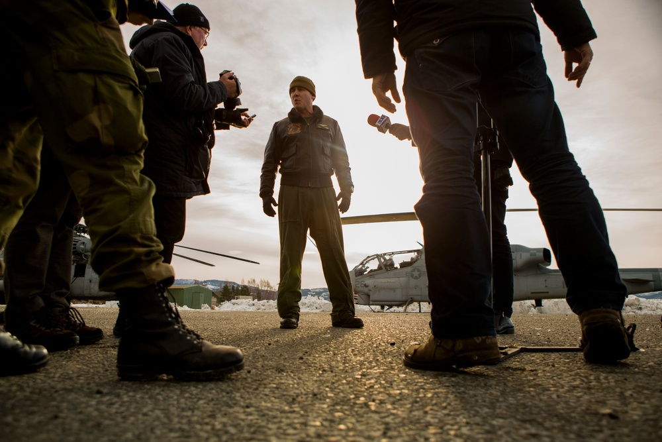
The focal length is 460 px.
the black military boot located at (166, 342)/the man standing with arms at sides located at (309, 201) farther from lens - the man standing with arms at sides
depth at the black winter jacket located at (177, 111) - 2.16 m
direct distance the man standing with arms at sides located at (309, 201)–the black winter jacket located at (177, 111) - 1.21 m
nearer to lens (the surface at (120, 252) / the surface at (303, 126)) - the surface at (120, 252)
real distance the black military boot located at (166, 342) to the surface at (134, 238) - 0.28 m
